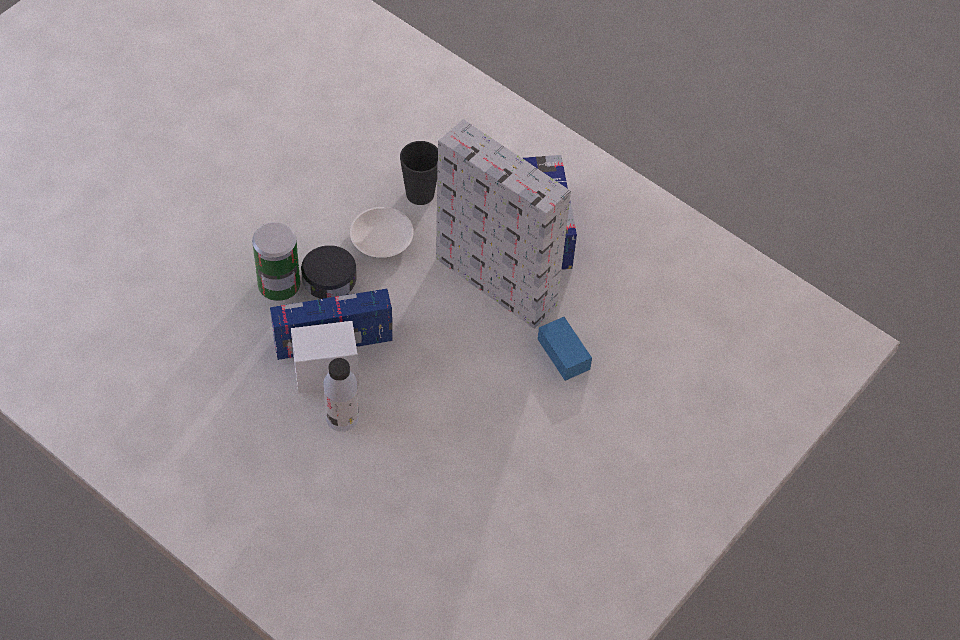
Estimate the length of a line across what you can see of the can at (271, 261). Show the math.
Physical span ≈ 6.4 cm
Edges: (255, 264), (297, 258)
Span in pixels = sqrt((297 - 255)^2 + (264 - 258)^2) = 42 px
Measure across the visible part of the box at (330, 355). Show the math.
Physical span ≈ 9.1 cm
Edges: (294, 360), (356, 353)
Span in pixels = sqrt((356 - 294)^2 + (360 - 353)^2) = 62 px
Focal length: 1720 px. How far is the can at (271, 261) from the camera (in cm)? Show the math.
Distance = focal length * physical span / span in pixels = 1720 * 6.4 / 42 = 262.1 cm
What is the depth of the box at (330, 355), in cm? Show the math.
Distance = focal length * physical span / span in pixels = 1720 * 9.1 / 62 = 252.5 cm
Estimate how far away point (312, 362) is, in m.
2.500
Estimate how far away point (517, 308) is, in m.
2.637
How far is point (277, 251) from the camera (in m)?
2.560
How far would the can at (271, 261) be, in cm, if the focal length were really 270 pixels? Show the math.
Distance = focal length * physical span / span in pixels = 270 * 6.4 / 42 = 41.1 cm
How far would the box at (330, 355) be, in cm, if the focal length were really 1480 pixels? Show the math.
Distance = focal length * physical span / span in pixels = 1480 * 9.1 / 62 = 217.2 cm
